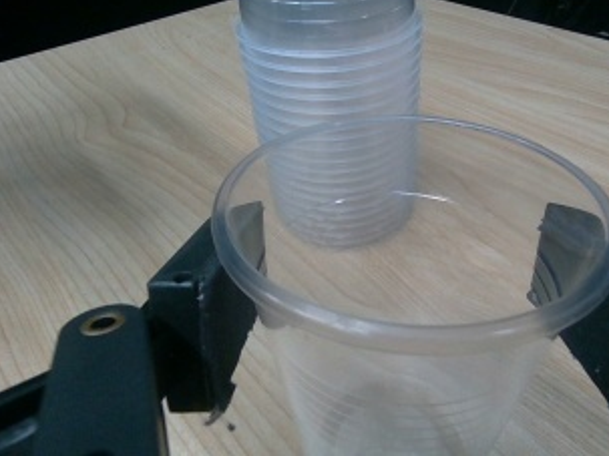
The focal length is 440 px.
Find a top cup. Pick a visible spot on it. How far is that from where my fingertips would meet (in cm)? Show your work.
Where the fingertips would meet: pixel (391, 240), depth: about 11.2 cm
Top cup: pixel (308, 11), depth: about 13.4 cm
Forward = object depth - fingertip depth = 13.4 - 11.2 = 2.2 cm
Right of the fingertips: about -2.4 cm
Down from the fingertips: about -6.9 cm
Distance = sqrt(forward^2 + right^2 + down^2) = sqrt(2.2^2 + (-2.4)^2 + (-6.9)^2) = 7.6 cm
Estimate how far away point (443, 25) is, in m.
0.419
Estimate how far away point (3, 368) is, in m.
0.161
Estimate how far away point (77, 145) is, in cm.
27.7
